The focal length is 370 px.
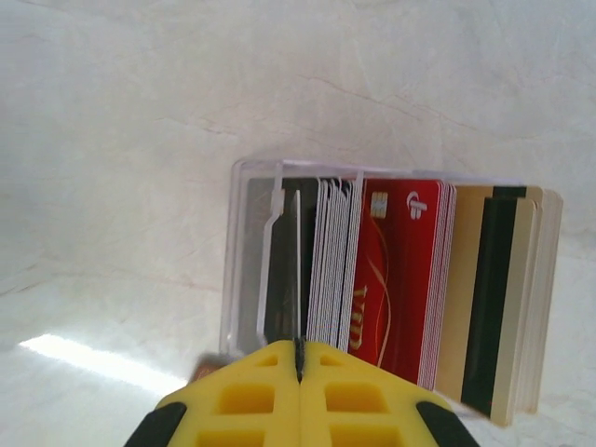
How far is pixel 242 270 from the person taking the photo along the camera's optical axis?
195 millimetres

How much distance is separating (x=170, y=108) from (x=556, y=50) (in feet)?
0.745

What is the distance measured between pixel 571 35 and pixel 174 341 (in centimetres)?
29.0

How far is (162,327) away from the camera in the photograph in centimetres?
19.0

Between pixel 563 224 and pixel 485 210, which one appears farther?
pixel 563 224

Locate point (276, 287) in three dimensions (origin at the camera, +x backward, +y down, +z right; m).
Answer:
(-0.155, 0.026, -0.007)

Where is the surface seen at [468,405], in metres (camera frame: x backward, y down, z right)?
(-0.146, 0.073, 0.071)

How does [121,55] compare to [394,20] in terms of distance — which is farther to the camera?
[394,20]

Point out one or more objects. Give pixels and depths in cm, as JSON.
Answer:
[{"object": "dark card", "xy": [298, 279], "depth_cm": 14.3}]

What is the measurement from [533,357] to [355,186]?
0.305 ft

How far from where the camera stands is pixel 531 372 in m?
0.137

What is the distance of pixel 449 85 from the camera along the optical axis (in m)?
0.208

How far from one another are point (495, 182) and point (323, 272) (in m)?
0.139

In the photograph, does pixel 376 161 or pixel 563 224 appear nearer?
pixel 376 161

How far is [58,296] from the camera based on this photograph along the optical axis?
180 mm

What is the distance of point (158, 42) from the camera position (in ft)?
0.588

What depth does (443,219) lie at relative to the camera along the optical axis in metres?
0.142

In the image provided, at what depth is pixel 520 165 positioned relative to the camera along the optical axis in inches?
8.64
